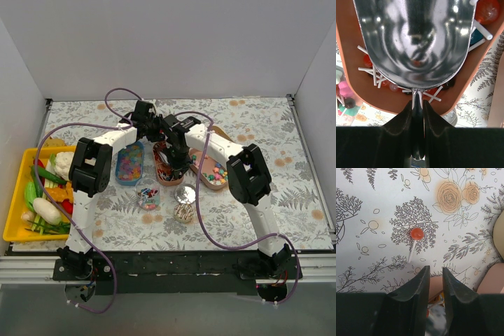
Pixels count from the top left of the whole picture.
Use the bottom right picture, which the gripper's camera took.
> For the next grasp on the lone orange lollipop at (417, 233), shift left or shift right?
Relative to the gripper, the lone orange lollipop at (417, 233) is on the left.
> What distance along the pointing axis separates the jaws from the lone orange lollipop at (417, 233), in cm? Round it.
The forward distance from the fingertips along the gripper's pointing direction to the lone orange lollipop at (417, 233) is 3 centimetres.
